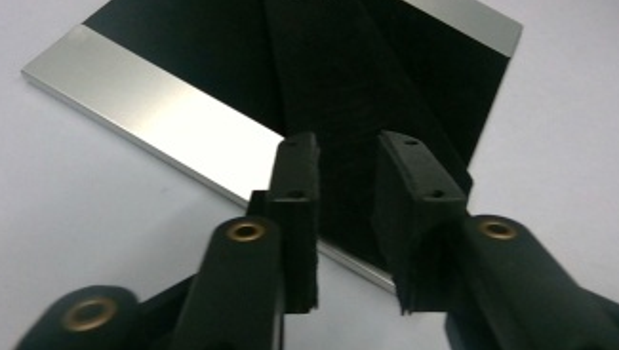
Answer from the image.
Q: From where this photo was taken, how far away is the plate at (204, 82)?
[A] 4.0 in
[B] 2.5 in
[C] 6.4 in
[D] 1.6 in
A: [C]
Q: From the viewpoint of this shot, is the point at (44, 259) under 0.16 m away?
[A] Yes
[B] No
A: [A]
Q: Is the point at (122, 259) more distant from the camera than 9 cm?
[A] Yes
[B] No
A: [A]
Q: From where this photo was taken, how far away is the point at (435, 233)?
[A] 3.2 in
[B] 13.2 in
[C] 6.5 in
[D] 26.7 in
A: [A]
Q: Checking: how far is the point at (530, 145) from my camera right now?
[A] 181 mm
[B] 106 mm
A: [A]
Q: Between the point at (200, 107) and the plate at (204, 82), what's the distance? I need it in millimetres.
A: 12 mm.
